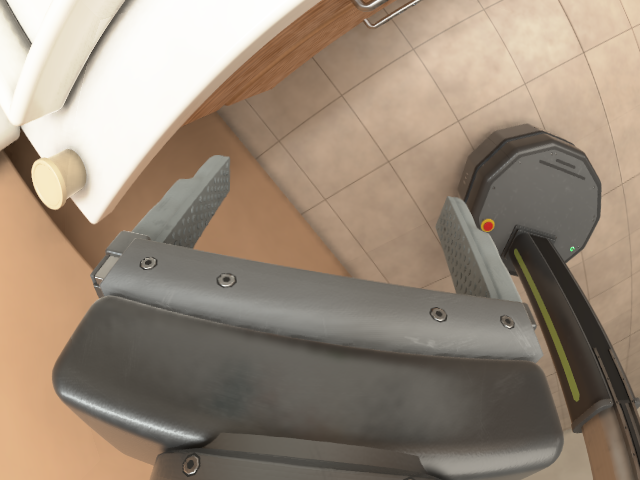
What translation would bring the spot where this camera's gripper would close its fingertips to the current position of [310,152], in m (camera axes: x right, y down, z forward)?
(-0.045, -0.308, 1.045)

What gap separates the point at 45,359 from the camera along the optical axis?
0.33 meters

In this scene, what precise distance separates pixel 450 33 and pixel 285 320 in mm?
1161

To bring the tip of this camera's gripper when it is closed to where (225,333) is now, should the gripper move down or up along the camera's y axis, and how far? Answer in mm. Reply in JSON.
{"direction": "down", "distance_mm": 43}

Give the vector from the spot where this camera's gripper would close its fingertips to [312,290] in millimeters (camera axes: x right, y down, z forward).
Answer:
(-10, 36, -88)

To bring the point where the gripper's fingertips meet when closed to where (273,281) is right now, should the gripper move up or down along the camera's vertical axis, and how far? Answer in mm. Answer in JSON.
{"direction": "down", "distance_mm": 34}

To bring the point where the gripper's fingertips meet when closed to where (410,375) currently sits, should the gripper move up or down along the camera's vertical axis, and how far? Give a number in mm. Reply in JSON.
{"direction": "down", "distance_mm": 51}

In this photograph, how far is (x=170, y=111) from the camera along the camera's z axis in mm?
302

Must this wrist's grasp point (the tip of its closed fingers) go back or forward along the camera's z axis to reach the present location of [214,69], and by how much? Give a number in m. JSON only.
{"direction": "forward", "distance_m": 0.111}

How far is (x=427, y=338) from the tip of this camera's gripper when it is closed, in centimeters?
10.7

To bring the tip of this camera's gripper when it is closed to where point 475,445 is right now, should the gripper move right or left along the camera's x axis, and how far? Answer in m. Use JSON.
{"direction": "right", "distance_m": 0.020}

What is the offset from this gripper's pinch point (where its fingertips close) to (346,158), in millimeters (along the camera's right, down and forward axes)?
(91, -282, 1032)

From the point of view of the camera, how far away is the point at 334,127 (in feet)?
3.73

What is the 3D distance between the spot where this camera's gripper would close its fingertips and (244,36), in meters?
0.20

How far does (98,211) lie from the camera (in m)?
0.40

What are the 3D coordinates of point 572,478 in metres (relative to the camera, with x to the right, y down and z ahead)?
(2.200, 2.078, 1.665)

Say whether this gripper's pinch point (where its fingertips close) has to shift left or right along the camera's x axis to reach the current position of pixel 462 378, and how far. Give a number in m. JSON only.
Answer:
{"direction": "right", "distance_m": 0.020}

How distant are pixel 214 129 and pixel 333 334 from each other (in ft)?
3.93

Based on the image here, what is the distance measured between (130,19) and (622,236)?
1.87 metres

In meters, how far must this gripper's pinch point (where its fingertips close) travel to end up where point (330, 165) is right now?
1.09
